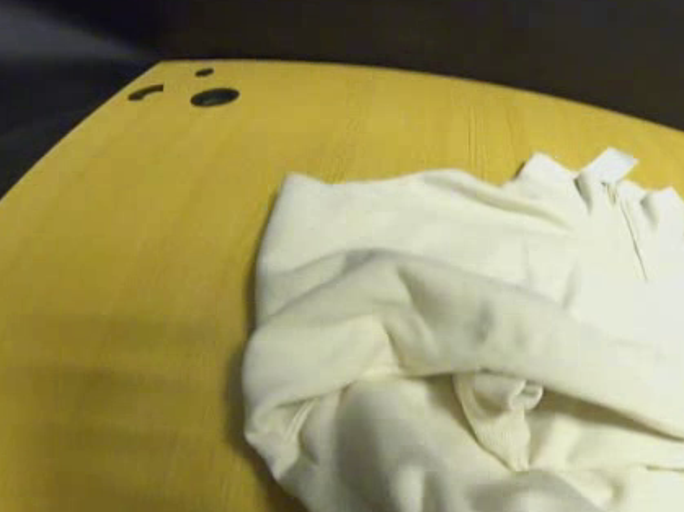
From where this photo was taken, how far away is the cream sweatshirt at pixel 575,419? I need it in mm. Around 226 mm.
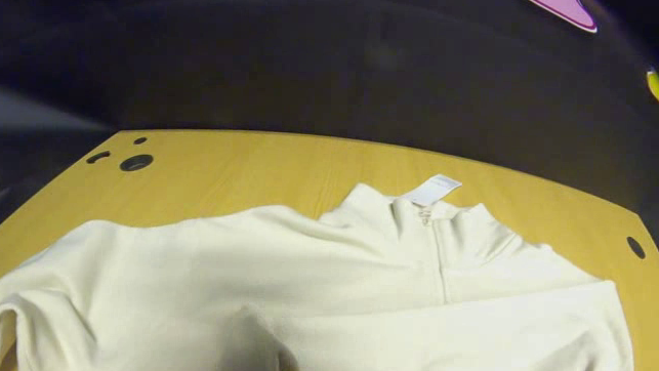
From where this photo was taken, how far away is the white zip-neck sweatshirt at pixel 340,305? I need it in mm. Around 241 mm.
